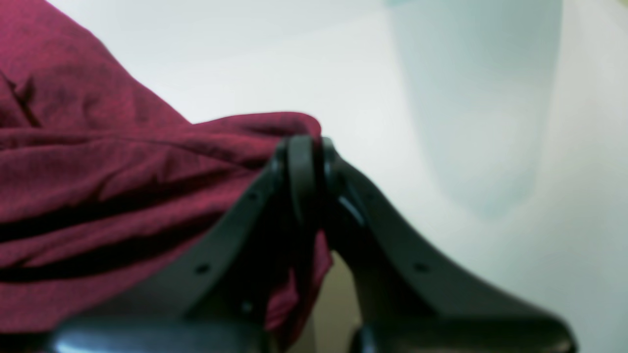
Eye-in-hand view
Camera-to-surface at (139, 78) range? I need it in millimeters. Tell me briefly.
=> About 161 mm from the camera.
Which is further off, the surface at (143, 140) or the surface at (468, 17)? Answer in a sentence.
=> The surface at (468, 17) lies farther out.
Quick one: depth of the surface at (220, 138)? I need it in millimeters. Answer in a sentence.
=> The depth is 129 mm.
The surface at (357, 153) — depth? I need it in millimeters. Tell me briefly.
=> 158 mm.
